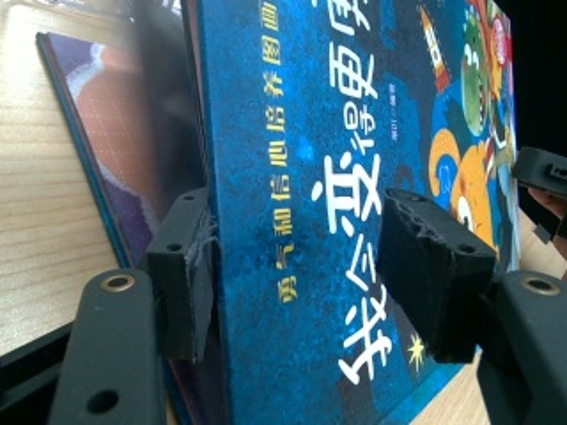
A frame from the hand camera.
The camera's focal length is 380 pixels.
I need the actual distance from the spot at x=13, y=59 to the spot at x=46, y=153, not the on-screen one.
about 5.4 cm

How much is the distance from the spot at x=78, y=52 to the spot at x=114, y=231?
about 10.6 cm

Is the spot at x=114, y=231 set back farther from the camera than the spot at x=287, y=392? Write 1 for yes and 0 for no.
1

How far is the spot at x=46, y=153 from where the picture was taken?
about 13.8 cm

